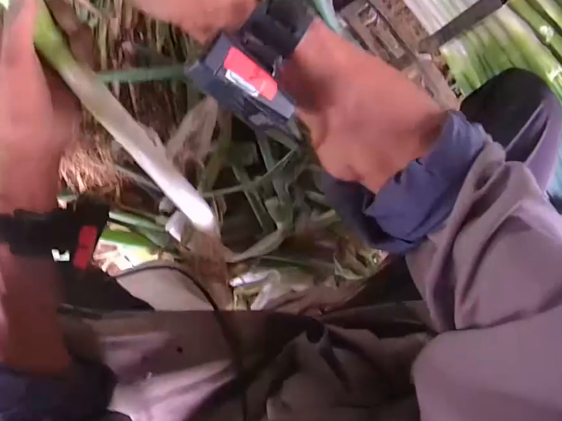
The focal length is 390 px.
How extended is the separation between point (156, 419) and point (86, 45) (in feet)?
1.223

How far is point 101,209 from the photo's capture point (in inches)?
11.44

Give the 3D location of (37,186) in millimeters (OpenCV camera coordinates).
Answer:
(-177, -14, 245)

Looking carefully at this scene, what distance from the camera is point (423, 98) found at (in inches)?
10.63

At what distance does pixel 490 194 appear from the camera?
0.243 m

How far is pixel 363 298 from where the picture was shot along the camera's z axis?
23.43 inches

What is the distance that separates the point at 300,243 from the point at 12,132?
1.817 ft

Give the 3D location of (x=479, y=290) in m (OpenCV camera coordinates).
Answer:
(0.133, 0.054, 0.228)

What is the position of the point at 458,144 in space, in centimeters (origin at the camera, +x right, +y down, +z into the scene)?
(12.9, -4.1, 25.4)

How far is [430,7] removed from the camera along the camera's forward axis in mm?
571

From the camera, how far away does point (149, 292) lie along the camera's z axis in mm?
521

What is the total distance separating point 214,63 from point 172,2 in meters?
0.058

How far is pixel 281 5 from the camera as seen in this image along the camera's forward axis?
0.215 metres

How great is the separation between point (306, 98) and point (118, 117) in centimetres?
16.4

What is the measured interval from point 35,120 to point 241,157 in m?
0.472

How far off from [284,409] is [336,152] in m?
0.275

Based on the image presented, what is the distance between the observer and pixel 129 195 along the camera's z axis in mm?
688

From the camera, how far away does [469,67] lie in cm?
59.8
